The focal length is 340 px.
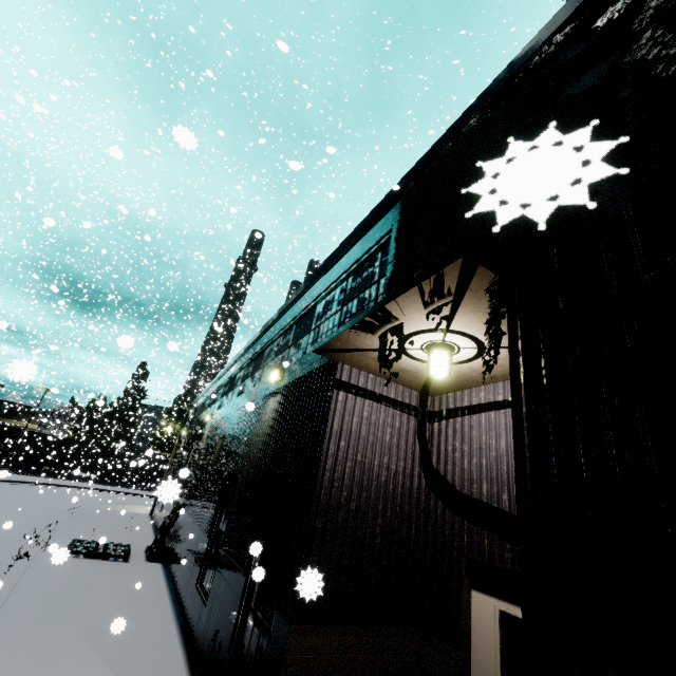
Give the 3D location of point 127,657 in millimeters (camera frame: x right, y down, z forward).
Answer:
(-3741, 5672, 6000)

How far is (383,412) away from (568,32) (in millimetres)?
5045

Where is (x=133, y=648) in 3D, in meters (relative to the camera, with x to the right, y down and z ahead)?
(-3.83, 5.81, 6.34)

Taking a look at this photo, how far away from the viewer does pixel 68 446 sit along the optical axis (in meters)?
43.2

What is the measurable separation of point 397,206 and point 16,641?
992 cm

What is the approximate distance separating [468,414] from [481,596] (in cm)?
235

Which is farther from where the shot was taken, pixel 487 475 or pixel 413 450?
pixel 413 450

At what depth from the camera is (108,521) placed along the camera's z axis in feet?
60.4

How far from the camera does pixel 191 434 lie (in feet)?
65.3

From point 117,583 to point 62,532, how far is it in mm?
7012

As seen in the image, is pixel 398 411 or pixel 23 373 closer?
pixel 23 373

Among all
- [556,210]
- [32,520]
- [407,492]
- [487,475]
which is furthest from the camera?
[32,520]

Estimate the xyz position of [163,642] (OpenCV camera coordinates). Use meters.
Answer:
(-3.48, 6.07, 6.74)

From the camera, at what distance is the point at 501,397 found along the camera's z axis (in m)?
4.95

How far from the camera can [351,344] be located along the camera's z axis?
15.7ft

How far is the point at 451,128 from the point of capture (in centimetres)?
461

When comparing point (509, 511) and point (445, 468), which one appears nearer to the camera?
point (509, 511)

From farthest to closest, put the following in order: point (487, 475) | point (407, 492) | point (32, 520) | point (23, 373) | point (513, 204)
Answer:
1. point (32, 520)
2. point (407, 492)
3. point (487, 475)
4. point (23, 373)
5. point (513, 204)

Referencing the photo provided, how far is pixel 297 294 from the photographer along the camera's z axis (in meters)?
8.98

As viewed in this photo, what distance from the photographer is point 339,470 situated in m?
4.91

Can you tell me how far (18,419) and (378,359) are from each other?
62989 millimetres

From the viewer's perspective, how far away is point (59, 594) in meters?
8.08

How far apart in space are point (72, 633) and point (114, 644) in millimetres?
902
